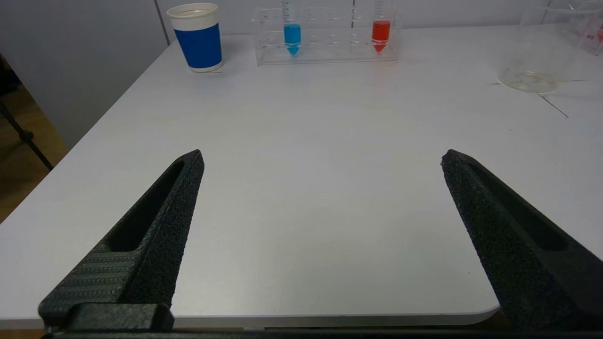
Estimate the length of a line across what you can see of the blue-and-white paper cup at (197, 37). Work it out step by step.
Real size ~ 6.4 cm
Edges: (178, 39), (219, 35)
Apparent size = sqrt((219 - 178)**2 + (39 - 35)**2) = 41 px
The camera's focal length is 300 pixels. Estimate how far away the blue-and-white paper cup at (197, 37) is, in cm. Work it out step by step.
Depth = focal length * real size / apparent size = 300 * 6.4 / 41 = 46.8 cm
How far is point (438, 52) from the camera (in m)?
0.55
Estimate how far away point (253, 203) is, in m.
0.29
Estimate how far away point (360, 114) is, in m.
0.40
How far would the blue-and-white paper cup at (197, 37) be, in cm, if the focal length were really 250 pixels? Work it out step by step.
Depth = focal length * real size / apparent size = 250 * 6.4 / 41 = 39.0 cm
